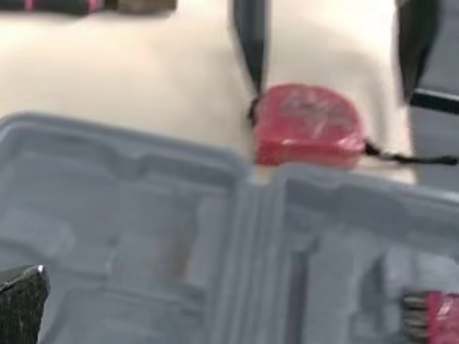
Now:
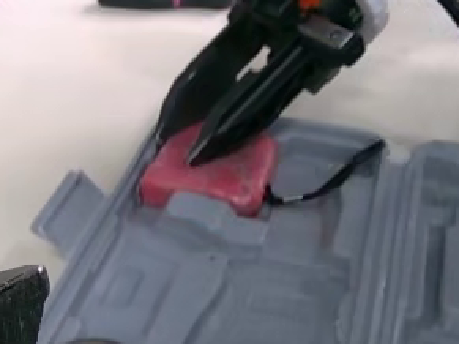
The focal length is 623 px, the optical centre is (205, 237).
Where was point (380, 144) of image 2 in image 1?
[239, 164]
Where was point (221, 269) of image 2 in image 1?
[57, 301]
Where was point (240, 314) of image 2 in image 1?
out of view
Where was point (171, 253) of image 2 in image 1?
out of view
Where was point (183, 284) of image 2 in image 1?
hidden
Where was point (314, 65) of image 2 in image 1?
moved
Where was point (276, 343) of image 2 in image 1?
out of view
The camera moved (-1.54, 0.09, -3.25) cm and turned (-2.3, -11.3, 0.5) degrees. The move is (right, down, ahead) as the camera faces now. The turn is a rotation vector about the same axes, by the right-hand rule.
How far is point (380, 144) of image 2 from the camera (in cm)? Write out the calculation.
Same point in image 1: (239, 164)
Lens distortion: small
Without the rotation = (239, 164) rotated by (2.3, 11.3, -0.5) degrees = (365, 135)
Disparity in x = 365 - 380 = -15 px
Pixels from centre = 365 - 205 = 160 px
Depth = (focal length * move right - pixels from centre * move ahead) / disparity = (623 * (-1.54) - 160 * (-3.25)) / (-15) = (-959.42 - (-520)) / (-15) = -439.42 / (-15) = 29.3 cm
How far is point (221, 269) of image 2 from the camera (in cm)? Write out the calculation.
Same point in image 1: (57, 301)
Lens distortion: small
Without the rotation = (57, 301) rotated by (2.3, 11.3, -0.5) degrees = (183, 275)
Disparity in x = 183 - 221 = -38 px
Pixels from centre = 183 - 205 = -22 px
Depth = (focal length * move right - pixels from centre * move ahead) / disparity = (623 * (-1.54) - (-22) * (-3.25)) / (-38) = (-959.42 - 71.5) / (-38) = -1030.92 / (-38) = 27.1 cm
